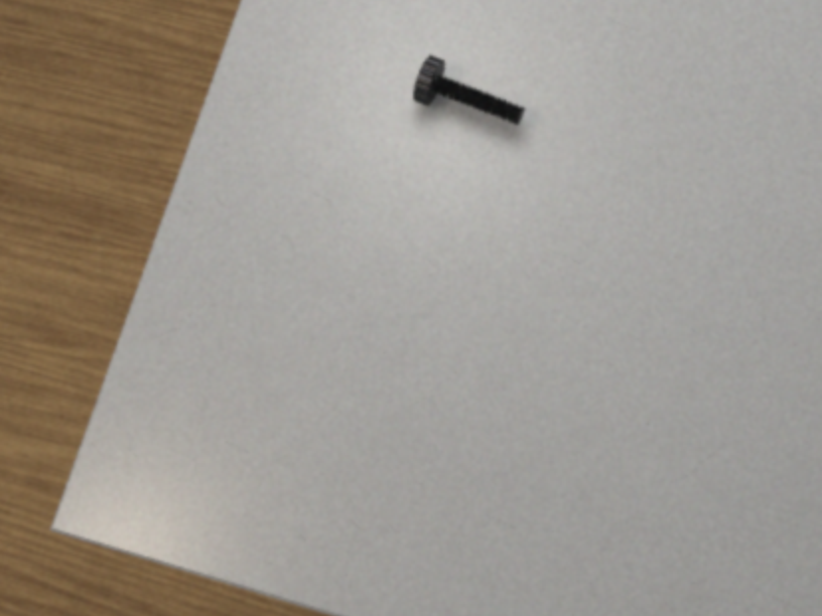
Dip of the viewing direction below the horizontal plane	78°
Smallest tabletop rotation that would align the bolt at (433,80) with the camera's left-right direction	24°
